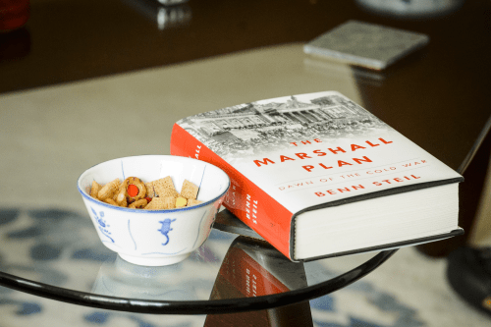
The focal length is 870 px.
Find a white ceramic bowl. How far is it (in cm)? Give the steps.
Pixel: (155, 224)
Opposite edges: (90, 216), (222, 200)
Span in pixels = √((222 − 90)² + (216 − 200)²) = 133 px
Actual span ≈ 9.3 cm
Depth = focal length × actual span ÷ span in pixels = 870 × 9.3 ÷ 133 = 60.8 cm
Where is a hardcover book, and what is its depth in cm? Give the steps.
Pixel: (324, 176)
Opposite edges: (173, 131), (458, 213)
Span in pixels = √((458 − 173)² + (213 − 131)²) = 297 px
Actual span ≈ 22.2 cm
Depth = focal length × actual span ÷ span in pixels = 870 × 22.2 ÷ 297 = 65.0 cm
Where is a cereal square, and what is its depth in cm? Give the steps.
Pixel: (161, 203)
Opposite edges: (145, 206), (175, 201)
Span in pixels = √((175 − 145)² + (206 − 201)²) = 30 px
Actual span ≈ 2.1 cm
Depth = focal length × actual span ÷ span in pixels = 870 × 2.1 ÷ 30 = 60.9 cm
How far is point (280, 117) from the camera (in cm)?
75.0
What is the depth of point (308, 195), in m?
0.612
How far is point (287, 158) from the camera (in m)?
0.664
